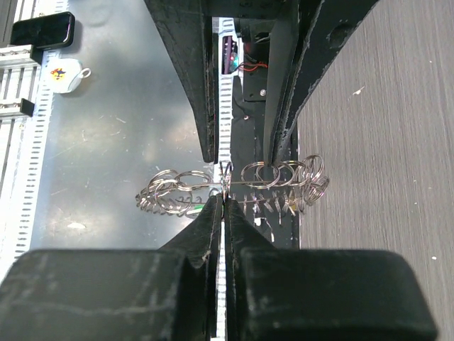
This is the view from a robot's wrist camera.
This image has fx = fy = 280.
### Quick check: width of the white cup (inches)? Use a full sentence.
The width across the white cup works out to 2.9 inches.

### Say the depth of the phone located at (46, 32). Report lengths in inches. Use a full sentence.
The depth of the phone located at (46, 32) is 22.0 inches.

